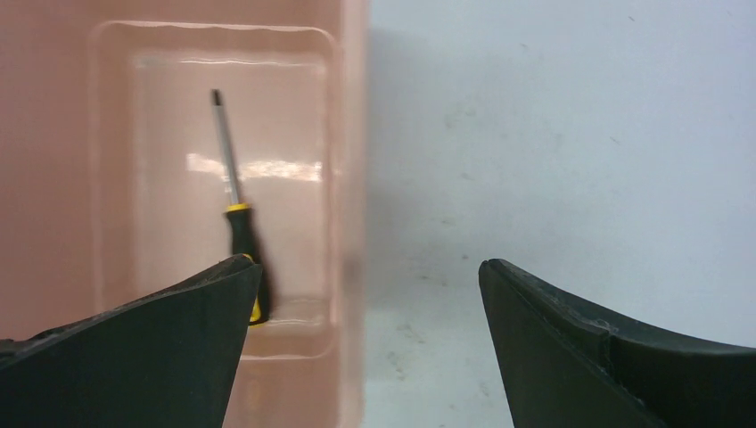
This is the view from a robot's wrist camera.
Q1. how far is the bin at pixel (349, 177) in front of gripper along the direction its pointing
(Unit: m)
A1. 0.06 m

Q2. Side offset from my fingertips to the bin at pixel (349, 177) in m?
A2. Left by 0.01 m

